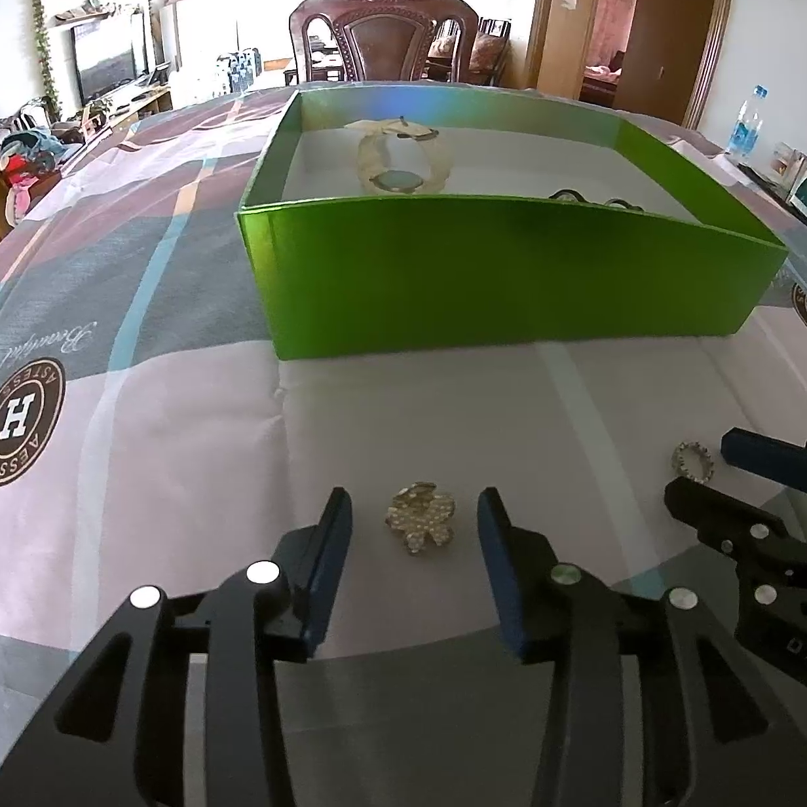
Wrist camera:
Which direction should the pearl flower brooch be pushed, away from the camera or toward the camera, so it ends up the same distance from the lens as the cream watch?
away from the camera
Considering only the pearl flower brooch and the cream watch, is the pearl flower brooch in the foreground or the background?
the foreground
